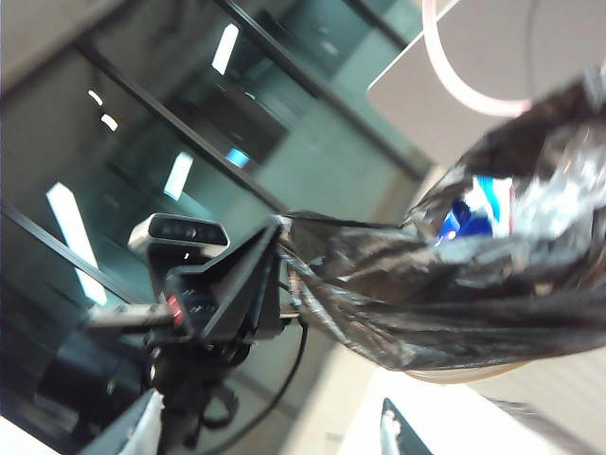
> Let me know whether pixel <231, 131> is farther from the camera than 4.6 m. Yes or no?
No.
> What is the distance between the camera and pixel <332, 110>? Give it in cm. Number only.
352
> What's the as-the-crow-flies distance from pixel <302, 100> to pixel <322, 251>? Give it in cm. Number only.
334
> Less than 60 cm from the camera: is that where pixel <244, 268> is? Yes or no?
Yes.
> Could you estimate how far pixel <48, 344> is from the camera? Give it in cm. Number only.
252
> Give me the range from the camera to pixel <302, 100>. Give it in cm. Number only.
345
